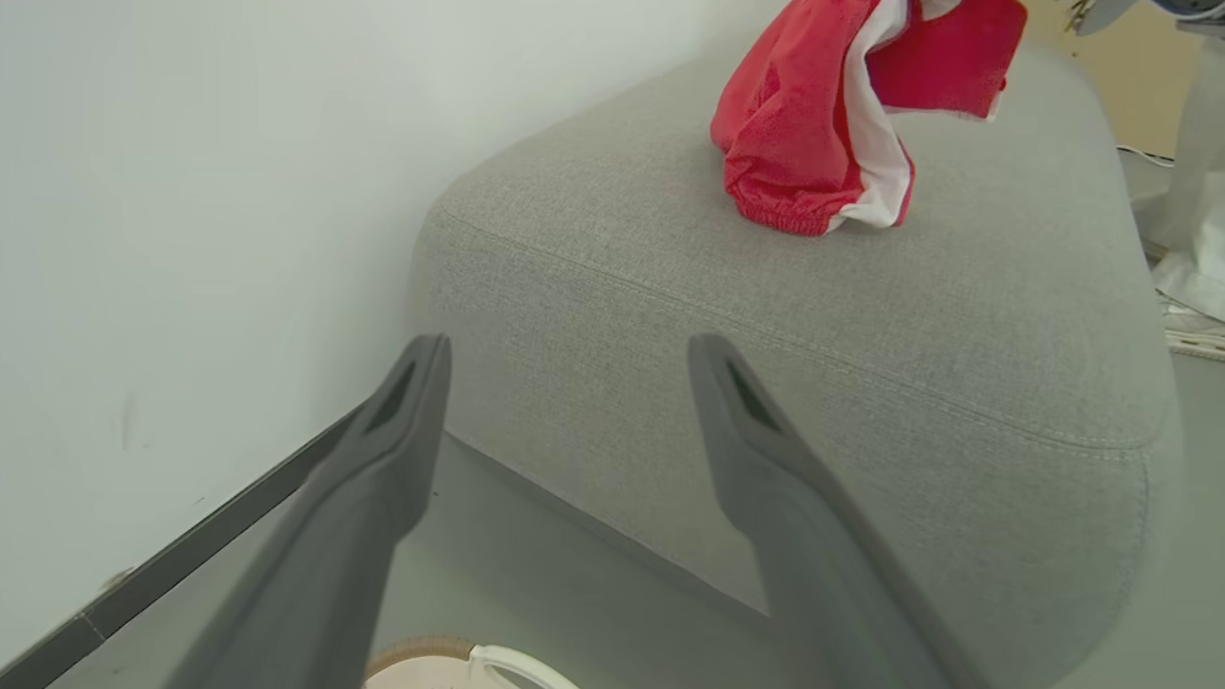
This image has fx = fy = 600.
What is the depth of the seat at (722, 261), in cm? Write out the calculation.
True span ≈ 48.4 cm
Edge pixels: (475, 169), (1181, 433)
Apparent span = √((1181 - 475)² + (433 - 169)²) = 754 px
Depth = focal length × true span / apparent span = 600 × 48.4 / 754 = 38.5 cm
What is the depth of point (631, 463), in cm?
41.4
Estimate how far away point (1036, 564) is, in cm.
29.8
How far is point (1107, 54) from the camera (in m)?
1.426
